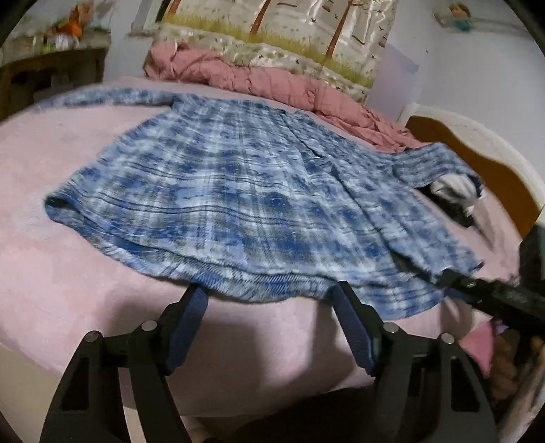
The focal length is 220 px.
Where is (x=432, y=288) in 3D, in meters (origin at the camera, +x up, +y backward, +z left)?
(-0.066, -0.164, -0.160)

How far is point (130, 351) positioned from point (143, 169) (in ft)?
0.542

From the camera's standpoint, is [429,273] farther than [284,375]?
Yes

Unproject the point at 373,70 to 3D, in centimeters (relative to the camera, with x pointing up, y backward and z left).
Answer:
(113.3, -120.0, -75.8)

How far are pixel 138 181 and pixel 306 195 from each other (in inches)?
6.37

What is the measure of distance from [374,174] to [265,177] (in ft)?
1.116

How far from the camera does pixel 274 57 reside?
106.1 centimetres

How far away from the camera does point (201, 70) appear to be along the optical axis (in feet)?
2.787

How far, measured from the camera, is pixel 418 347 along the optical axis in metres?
0.057

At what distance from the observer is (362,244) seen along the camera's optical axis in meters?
0.183

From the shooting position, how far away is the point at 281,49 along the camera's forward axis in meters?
1.024

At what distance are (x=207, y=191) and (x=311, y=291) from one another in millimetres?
111

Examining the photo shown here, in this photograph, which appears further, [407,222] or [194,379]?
[407,222]

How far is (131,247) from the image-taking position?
0.103 meters

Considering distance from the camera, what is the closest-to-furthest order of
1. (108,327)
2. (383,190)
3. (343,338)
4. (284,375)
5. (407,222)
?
(108,327), (284,375), (343,338), (407,222), (383,190)

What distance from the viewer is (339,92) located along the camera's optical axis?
3.488ft

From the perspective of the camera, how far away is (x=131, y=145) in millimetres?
192

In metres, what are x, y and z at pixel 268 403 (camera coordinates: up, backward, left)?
(-0.085, -0.074, 0.001)

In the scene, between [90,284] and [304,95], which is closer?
[90,284]

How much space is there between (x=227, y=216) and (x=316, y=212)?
3.53 inches

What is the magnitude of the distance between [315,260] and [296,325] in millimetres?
48

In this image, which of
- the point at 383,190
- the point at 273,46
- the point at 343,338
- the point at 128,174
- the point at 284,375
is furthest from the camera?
the point at 273,46

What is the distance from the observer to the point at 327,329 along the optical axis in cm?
11.6
